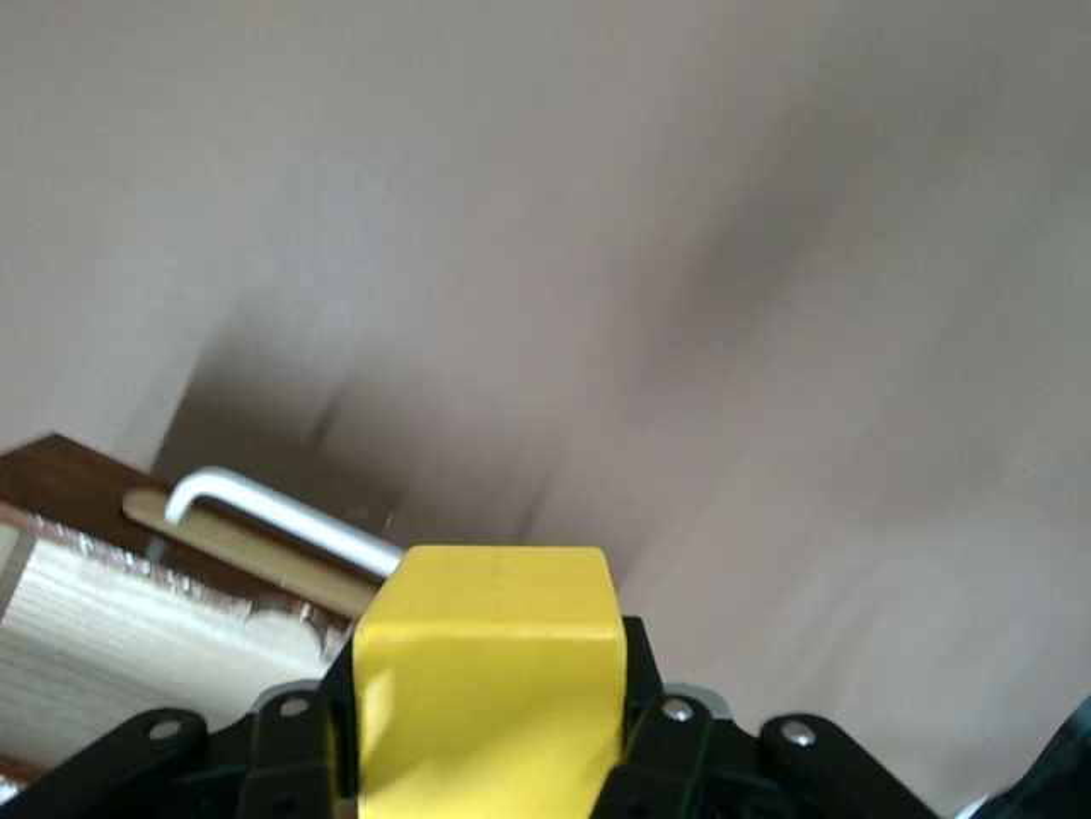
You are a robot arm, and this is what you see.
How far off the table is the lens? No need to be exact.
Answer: 47 centimeters
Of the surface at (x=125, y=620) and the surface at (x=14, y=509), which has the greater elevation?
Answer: the surface at (x=14, y=509)
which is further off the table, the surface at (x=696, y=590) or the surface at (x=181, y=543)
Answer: the surface at (x=181, y=543)
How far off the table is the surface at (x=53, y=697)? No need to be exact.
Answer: 13 centimeters
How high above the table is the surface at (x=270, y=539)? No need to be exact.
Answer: 13 centimeters
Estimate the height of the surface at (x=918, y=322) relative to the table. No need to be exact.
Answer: 0 centimeters
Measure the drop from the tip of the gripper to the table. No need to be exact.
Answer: 33 centimeters
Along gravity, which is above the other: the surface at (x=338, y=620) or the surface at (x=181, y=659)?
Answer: the surface at (x=338, y=620)
